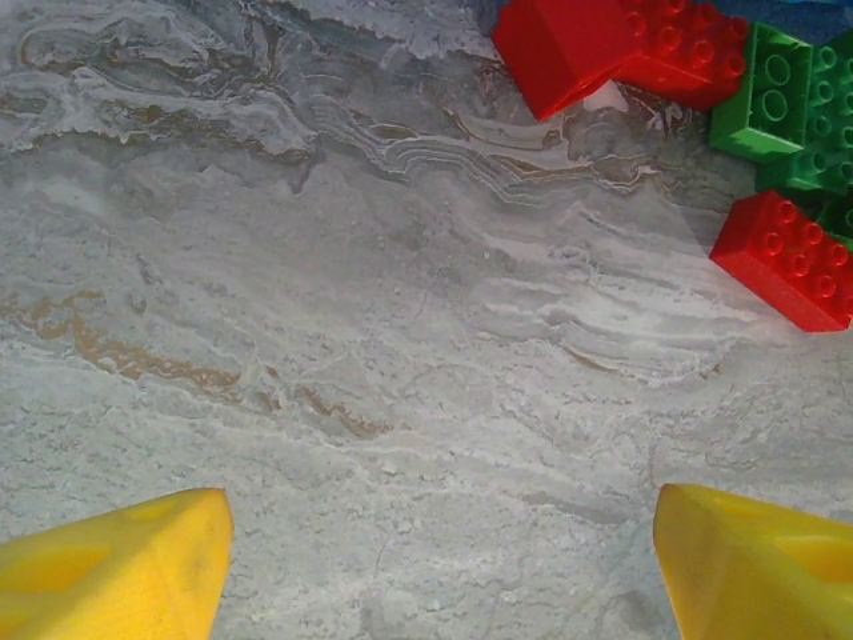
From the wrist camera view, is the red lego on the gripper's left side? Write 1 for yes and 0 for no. 0
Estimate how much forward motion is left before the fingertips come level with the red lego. It's 13.7cm.
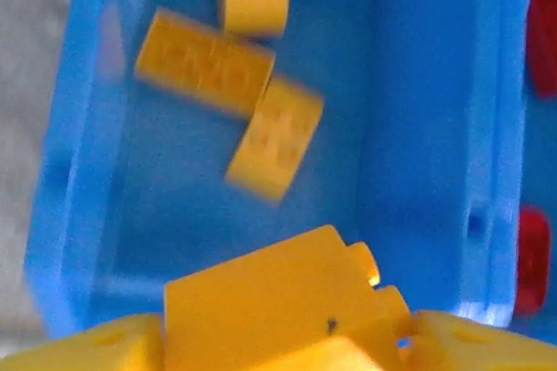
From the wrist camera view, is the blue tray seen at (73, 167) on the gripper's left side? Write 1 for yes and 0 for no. 1
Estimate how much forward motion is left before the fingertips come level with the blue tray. It's 6.9cm.
